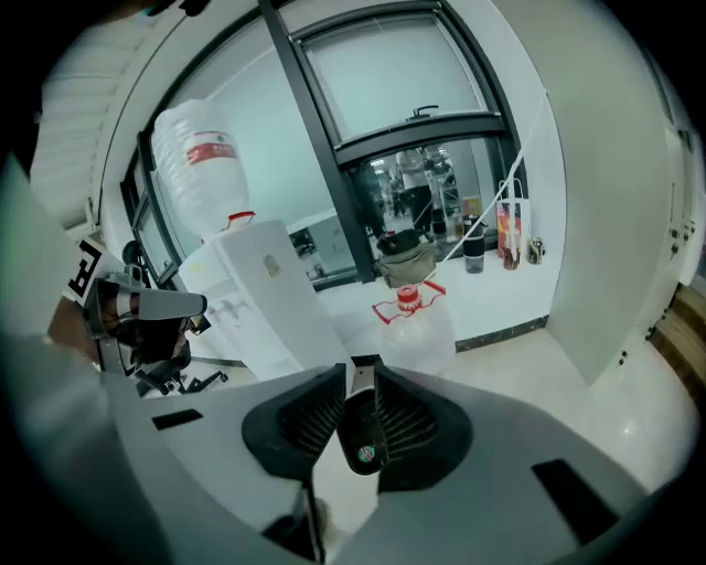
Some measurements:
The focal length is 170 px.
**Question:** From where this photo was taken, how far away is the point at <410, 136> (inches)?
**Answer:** Somewhere near 23.4in.

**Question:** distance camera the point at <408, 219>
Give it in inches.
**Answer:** Roughly 38.2in from the viewpoint.

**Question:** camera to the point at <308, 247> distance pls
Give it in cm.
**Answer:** It's about 106.9cm away.

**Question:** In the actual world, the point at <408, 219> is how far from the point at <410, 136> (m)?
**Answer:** roughly 0.470m

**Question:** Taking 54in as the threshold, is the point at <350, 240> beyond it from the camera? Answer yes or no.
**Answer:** No

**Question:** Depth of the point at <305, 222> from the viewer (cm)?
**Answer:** Approximately 91.1cm.

